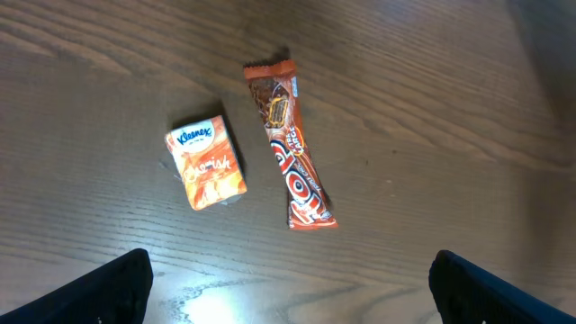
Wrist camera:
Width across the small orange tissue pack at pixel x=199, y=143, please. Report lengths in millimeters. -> about 52 mm
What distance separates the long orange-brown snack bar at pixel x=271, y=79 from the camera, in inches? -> about 10.9 in
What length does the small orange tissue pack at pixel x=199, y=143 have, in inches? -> about 2.9 in
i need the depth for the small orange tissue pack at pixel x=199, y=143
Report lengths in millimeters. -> about 256 mm
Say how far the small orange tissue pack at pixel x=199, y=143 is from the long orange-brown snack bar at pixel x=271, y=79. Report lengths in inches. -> about 3.6 in
